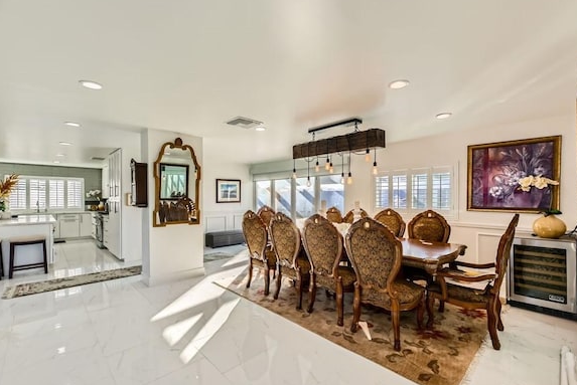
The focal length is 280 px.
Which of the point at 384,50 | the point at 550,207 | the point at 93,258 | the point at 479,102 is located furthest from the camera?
the point at 93,258

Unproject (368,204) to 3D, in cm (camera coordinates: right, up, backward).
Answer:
(157, -24, -544)

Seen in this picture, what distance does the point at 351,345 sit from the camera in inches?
99.5

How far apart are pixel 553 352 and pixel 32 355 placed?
4.54 meters

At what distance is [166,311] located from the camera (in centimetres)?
338

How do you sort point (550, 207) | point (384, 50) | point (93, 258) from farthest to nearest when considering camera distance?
1. point (93, 258)
2. point (550, 207)
3. point (384, 50)

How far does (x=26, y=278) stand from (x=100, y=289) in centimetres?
165

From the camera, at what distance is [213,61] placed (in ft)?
6.97

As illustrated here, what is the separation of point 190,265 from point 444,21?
4631 millimetres

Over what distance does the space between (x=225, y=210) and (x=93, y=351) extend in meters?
6.06

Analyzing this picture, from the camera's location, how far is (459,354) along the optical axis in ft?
7.65

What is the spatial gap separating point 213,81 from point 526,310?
428 cm

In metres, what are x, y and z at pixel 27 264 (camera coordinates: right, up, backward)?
(-4.65, -1.31, -5.21)

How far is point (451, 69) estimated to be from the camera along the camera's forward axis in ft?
7.12

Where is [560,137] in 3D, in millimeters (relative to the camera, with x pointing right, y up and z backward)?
(3380, 685, -3352)

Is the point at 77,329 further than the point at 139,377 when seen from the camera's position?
Yes

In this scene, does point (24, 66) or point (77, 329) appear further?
point (77, 329)

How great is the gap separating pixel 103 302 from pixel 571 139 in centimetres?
622

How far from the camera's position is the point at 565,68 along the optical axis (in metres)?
2.12

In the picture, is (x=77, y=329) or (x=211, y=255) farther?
(x=211, y=255)

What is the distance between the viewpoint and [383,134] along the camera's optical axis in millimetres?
3413

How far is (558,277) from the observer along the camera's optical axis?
3004 mm

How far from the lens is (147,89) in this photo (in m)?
2.70
